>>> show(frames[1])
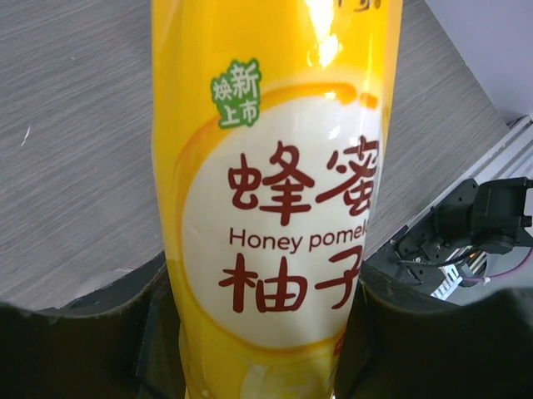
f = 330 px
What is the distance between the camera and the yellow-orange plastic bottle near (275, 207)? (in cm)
6.8
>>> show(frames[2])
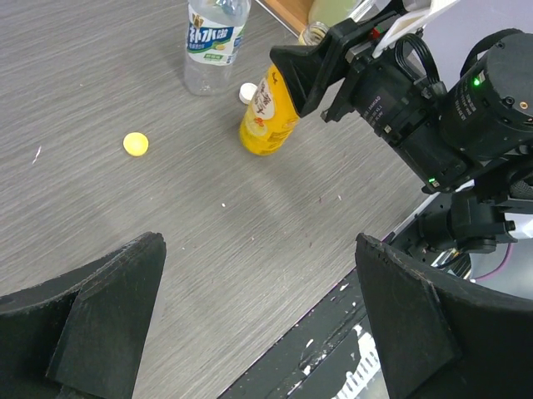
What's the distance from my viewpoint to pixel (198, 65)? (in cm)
42.3
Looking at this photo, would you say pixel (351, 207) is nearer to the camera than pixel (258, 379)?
No.
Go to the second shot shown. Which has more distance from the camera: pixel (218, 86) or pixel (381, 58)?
pixel (218, 86)
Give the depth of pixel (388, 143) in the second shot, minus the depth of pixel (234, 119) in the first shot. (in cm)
21.1
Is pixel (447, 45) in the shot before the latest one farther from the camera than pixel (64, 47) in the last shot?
Yes.
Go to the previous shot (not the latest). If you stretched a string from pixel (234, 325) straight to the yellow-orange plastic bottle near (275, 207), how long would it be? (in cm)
3.2
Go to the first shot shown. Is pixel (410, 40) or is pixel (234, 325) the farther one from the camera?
pixel (410, 40)
